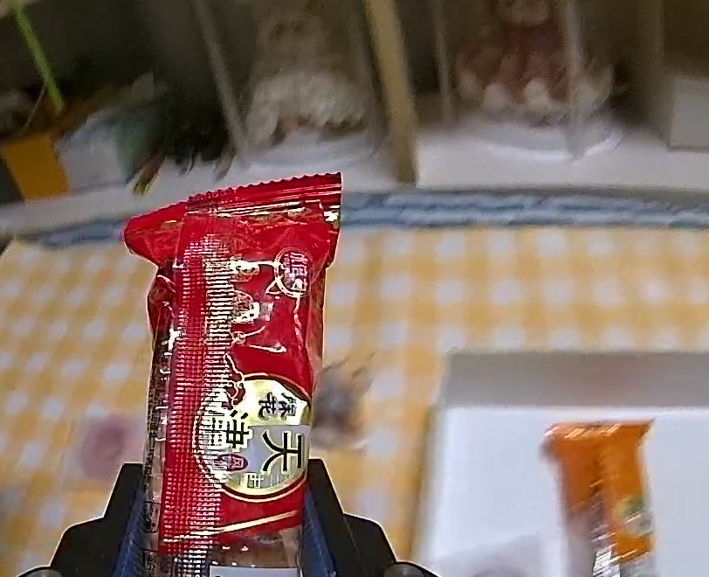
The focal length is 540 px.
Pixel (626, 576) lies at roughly 199 millimeters from the camera.
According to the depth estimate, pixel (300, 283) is 99 millimeters from the camera.
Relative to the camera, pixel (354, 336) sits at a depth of 351 millimeters.
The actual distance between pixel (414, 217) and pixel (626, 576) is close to 297 millimeters.
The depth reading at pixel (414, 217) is 420 millimeters.
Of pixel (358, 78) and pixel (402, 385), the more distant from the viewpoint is pixel (358, 78).
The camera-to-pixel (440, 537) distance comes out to 251 millimeters.
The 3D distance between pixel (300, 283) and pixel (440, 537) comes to 205 millimeters.
